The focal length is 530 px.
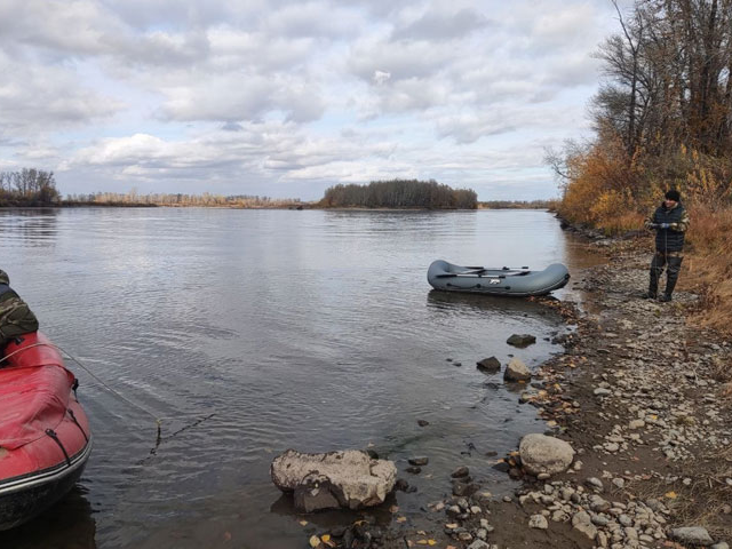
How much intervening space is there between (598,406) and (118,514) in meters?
5.23

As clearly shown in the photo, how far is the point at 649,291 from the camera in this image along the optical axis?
475 inches

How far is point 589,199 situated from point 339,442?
33.5 meters

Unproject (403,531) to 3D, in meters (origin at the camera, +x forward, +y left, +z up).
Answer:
(4.20, -0.29, -2.03)

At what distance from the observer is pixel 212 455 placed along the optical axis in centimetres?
566

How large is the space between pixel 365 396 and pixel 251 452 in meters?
2.04

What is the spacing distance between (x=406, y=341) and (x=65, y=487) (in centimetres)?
675

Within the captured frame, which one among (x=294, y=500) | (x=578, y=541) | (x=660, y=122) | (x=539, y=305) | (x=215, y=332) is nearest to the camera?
(x=578, y=541)

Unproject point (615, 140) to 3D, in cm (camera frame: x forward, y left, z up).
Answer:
(2985, -1412, 759)

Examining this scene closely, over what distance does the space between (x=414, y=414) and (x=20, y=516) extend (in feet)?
13.7

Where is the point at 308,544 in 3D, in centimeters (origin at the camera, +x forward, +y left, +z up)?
(411, 45, -210)

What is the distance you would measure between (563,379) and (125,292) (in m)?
12.4

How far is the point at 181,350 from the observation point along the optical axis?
9.58m

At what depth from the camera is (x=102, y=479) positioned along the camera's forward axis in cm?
522

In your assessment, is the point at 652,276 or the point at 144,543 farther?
the point at 652,276

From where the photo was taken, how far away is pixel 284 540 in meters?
4.19

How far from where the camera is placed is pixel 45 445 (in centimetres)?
418

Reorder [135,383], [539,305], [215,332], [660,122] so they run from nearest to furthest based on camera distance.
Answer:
[135,383]
[215,332]
[539,305]
[660,122]

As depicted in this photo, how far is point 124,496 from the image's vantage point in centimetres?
493

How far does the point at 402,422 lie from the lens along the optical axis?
6439 mm

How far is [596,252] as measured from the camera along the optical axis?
78.6 feet

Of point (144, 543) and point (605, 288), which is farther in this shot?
point (605, 288)

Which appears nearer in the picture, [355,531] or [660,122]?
[355,531]
